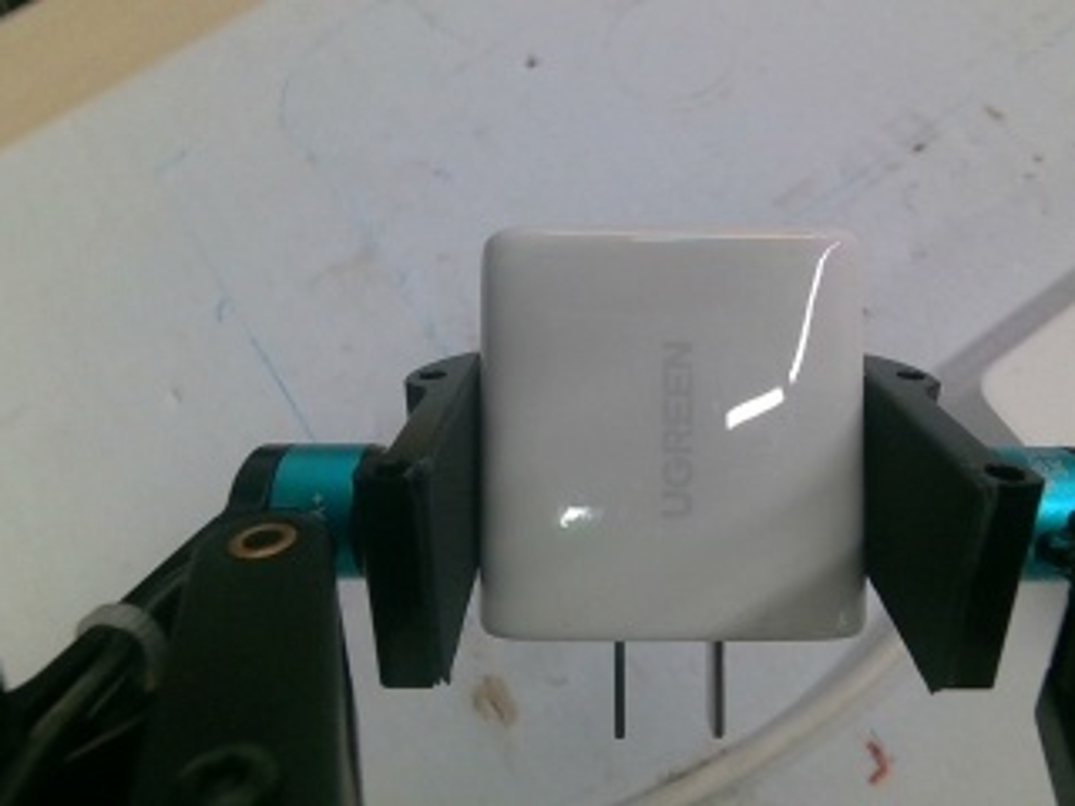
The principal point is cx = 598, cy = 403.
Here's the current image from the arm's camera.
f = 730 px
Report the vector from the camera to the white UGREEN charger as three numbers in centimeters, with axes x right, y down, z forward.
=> (1.0, -0.7, 9.5)
